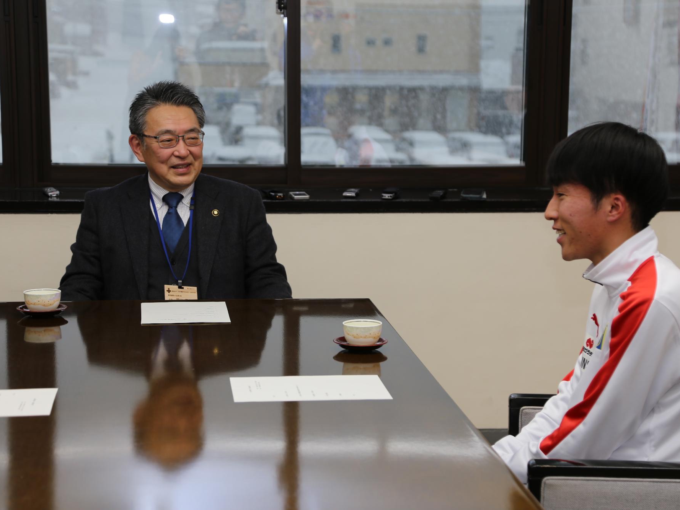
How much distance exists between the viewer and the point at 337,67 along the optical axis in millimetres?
3443

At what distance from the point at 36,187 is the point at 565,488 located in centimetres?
273

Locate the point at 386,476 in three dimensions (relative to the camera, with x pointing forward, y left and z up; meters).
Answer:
(1.08, -0.07, -0.31)

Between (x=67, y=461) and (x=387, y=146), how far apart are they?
2611mm

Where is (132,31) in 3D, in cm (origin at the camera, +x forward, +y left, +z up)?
(334, 89, 96)

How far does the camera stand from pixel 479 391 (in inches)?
134

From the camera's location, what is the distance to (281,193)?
331 cm

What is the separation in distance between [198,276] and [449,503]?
1721 mm

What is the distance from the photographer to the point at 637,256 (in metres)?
1.52

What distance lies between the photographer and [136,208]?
262cm

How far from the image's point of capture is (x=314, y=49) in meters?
3.42

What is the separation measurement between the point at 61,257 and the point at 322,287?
108 cm

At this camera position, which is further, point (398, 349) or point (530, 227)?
point (530, 227)

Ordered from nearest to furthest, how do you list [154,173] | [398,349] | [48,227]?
[398,349], [154,173], [48,227]

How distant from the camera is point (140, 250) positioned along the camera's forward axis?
8.40 feet

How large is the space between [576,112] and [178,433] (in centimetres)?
285

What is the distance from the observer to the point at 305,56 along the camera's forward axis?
3418 millimetres

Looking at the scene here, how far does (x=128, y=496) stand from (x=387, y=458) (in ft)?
1.21

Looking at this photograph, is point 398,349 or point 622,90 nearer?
point 398,349

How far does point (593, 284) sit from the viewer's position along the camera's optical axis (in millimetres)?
3320

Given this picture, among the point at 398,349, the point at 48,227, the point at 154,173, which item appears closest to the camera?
the point at 398,349

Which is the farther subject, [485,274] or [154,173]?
[485,274]

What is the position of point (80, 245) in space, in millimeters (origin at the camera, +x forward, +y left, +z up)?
(2622, 876, 32)
